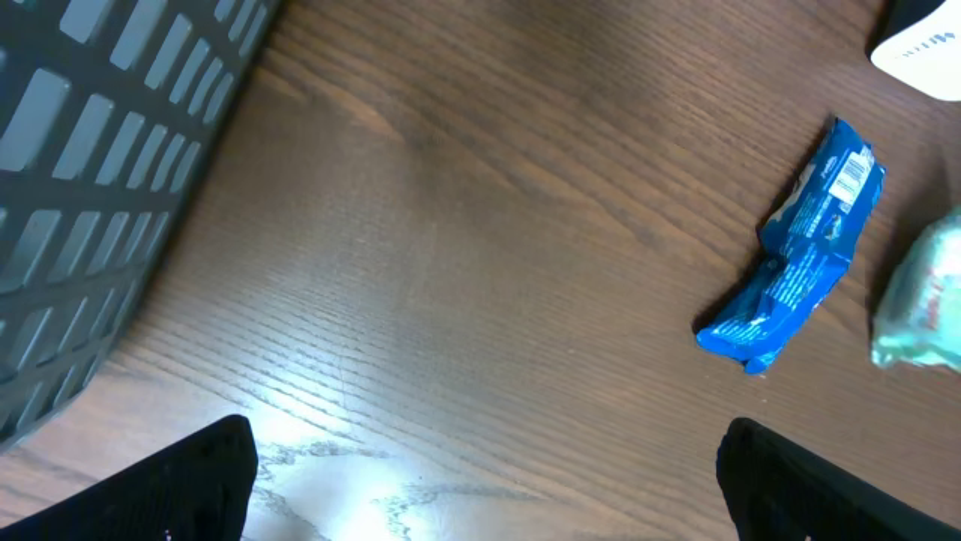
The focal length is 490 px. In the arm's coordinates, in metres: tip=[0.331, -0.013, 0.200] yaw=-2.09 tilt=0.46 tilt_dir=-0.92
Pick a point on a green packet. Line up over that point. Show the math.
Green packet: pixel (924, 293)
Going straight down, the gripper lands at: (416, 316)
Gap right in the picture ≈ 0.344 m
Gap up in the picture ≈ 0.016 m
Picture right, in the arm's axes = (cos(yaw), sin(yaw)) = (cos(-2.09), sin(-2.09)) = (-0.496, -0.868)
Picture up, in the arm's axes = (-sin(yaw), cos(yaw)) = (0.868, -0.496)
Move = gap right * picture right + gap up * picture up = 0.344 * (-0.496, -0.868) + 0.016 * (0.868, -0.496) = (-0.157, -0.307) m
Goal = tip + move = (0.331, -0.013) + (-0.157, -0.307) = (0.174, -0.320) m
Length of the move = sqrt((-0.157)^2 + (-0.307)^2) = 0.345 m
Lined up to begin with (within 0.02 m)? 0.345 >= 0.02, so no
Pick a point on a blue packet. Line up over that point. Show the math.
Blue packet: pixel (795, 247)
Going straight down, the gripper lands at: (416, 316)
Gap right in the picture ≈ 0.230 m
Gap up in the picture ≈ 0.045 m
Picture right, in the arm's axes = (cos(yaw), sin(yaw)) = (cos(-2.09), sin(-2.09)) = (-0.496, -0.868)
Picture up, in the arm's axes = (-sin(yaw), cos(yaw)) = (0.868, -0.496)
Move = gap right * picture right + gap up * picture up = 0.230 * (-0.496, -0.868) + 0.045 * (0.868, -0.496) = (-0.075, -0.222) m
Goal = tip + move = (0.331, -0.013) + (-0.075, -0.222) = (0.256, -0.235) m
Length of the move = sqrt((-0.075)^2 + (-0.222)^2) = 0.234 m
Lined up to begin with (within 0.02 m)? 0.234 >= 0.02, so no
